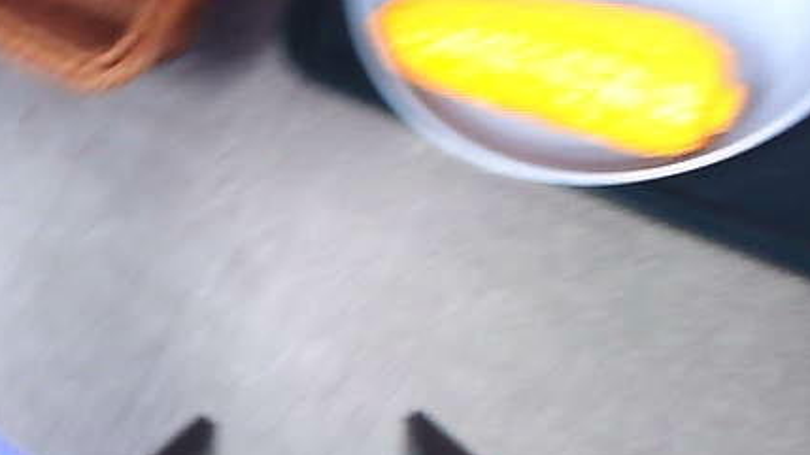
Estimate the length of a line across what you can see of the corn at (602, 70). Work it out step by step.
True span ~ 13.9 cm
Edge pixels: (377, 10), (740, 108)
Span in pixels = sqrt((740 - 377)**2 + (108 - 10)**2) = 376 px
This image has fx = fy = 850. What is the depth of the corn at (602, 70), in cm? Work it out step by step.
Distance = focal length * true span / span in pixels = 850 * 13.9 / 376 = 31.4 cm
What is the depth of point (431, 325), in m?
0.34
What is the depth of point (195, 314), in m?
0.39
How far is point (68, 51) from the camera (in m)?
0.37
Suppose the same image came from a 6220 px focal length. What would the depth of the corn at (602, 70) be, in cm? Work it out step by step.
Distance = focal length * true span / span in pixels = 6220 * 13.9 / 376 = 229.9 cm
